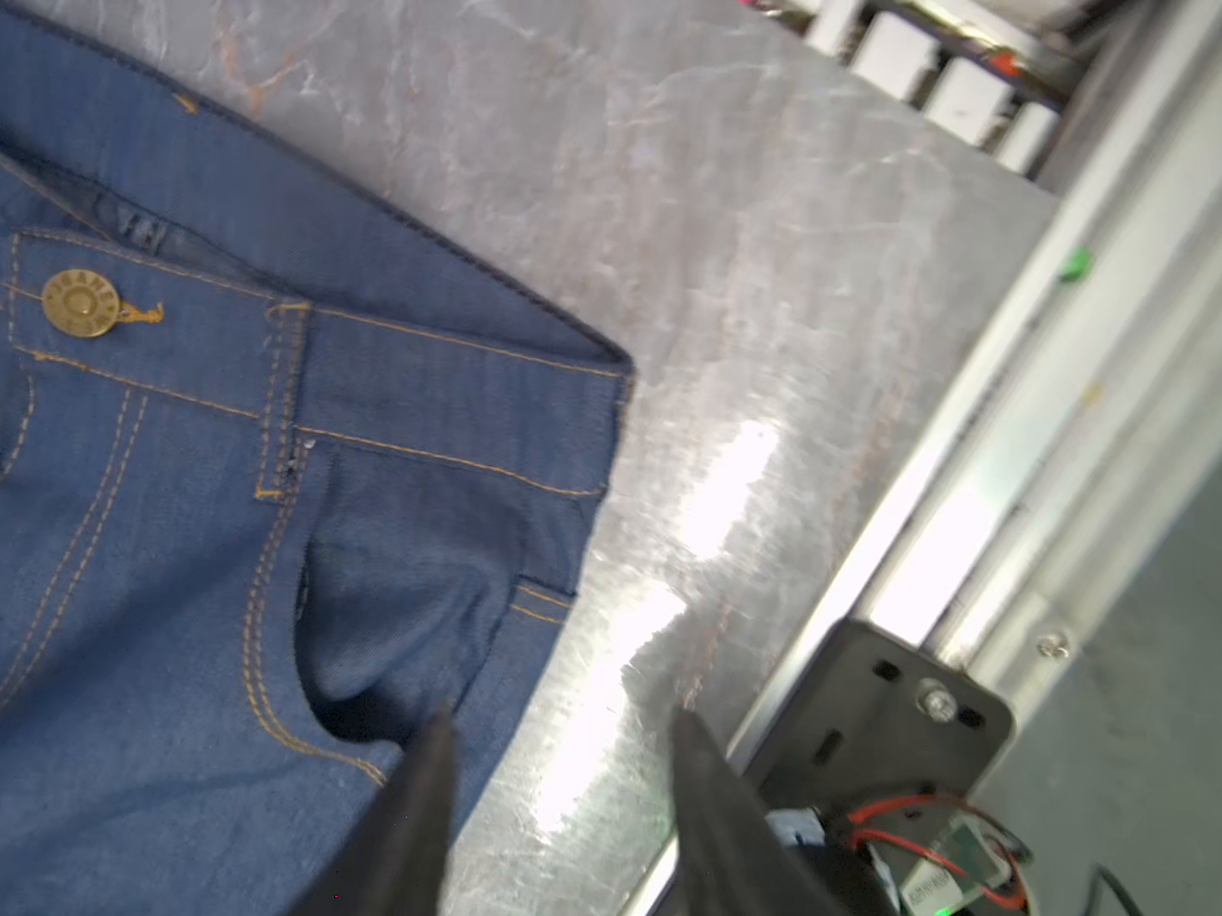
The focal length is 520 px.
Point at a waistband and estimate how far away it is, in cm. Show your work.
Pixel: (28, 158)
Edges: (138, 386), (264, 135)
Size in pixels = sqrt((264 - 138)^2 + (386 - 135)^2) = 281 px
Actual size: about 8.7 cm
Depth = focal length * actual size / size in pixels = 520 * 8.7 / 281 = 16.1 cm
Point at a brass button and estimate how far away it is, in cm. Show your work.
Pixel: (79, 296)
Edges: (42, 303), (121, 303)
Size in pixels = 121 - 42 = 79 px
Actual size: about 2.5 cm
Depth = focal length * actual size / size in pixels = 520 * 2.5 / 79 = 16.5 cm
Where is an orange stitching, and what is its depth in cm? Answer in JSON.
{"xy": [346, 315], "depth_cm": 17.1}
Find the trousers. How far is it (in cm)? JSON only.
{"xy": [218, 447], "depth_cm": 17.1}
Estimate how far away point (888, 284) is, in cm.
17.4
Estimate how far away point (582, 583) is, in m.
0.19
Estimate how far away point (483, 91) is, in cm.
16.9
